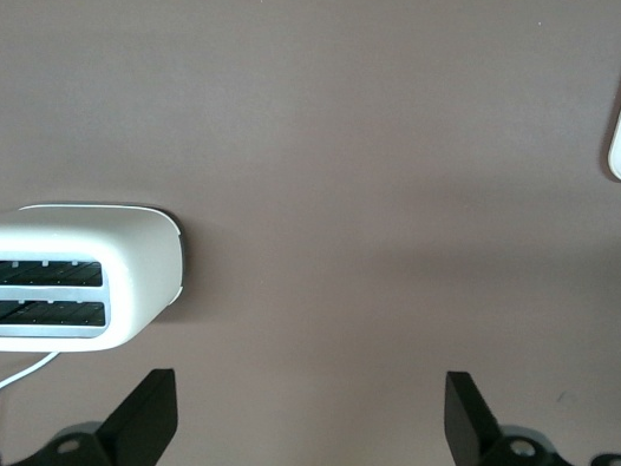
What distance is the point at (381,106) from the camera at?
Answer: around 0.57 m
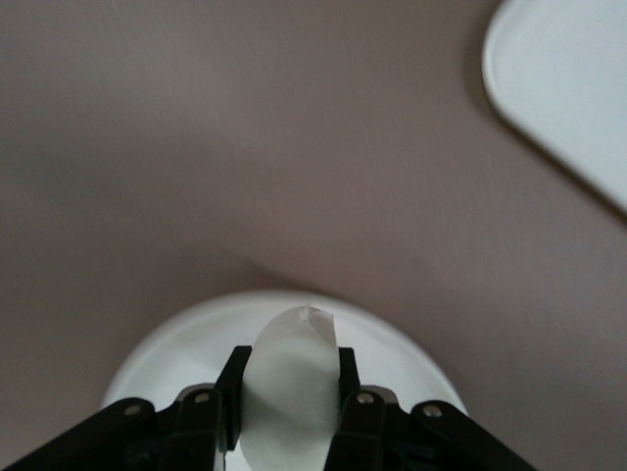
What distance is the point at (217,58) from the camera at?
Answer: around 0.19 m
